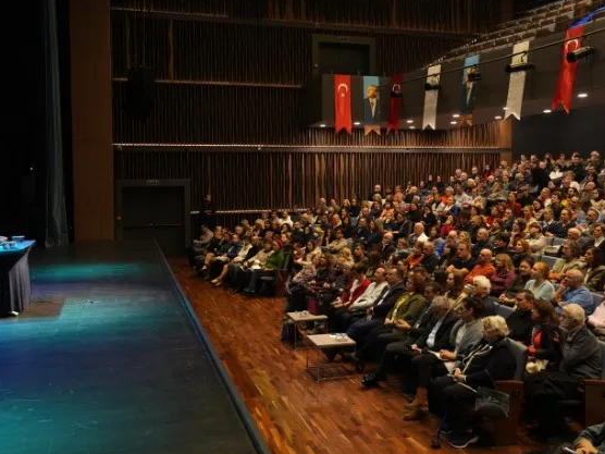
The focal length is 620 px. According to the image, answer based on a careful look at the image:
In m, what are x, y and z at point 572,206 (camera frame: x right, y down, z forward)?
(3.77, -0.29, 8.67)

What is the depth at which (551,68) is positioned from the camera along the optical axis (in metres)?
9.41

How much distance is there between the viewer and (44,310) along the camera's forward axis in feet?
17.9

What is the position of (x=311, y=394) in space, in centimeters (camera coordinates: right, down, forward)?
(8, 137, 511)

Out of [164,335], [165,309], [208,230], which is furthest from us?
[208,230]

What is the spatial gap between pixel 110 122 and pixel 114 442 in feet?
31.5

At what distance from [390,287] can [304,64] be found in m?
9.57

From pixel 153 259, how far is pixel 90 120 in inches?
157

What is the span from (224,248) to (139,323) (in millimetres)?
6337

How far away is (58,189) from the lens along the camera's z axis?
30.2 feet

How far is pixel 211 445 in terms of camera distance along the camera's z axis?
9.15 ft

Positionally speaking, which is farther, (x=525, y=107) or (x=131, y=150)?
(x=131, y=150)

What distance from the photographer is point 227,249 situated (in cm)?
1124

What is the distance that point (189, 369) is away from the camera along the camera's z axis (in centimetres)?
384

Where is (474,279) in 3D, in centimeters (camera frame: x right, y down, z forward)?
(139, 42, 502)

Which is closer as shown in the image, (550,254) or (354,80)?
(550,254)

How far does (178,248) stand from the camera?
14.0 metres

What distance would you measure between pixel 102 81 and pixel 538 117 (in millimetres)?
9964

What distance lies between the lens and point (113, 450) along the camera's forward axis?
8.96ft

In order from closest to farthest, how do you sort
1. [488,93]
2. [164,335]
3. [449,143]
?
1. [164,335]
2. [488,93]
3. [449,143]

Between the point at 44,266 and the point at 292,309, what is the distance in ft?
10.8

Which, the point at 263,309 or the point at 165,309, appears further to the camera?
the point at 263,309

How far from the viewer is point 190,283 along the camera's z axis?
1074cm
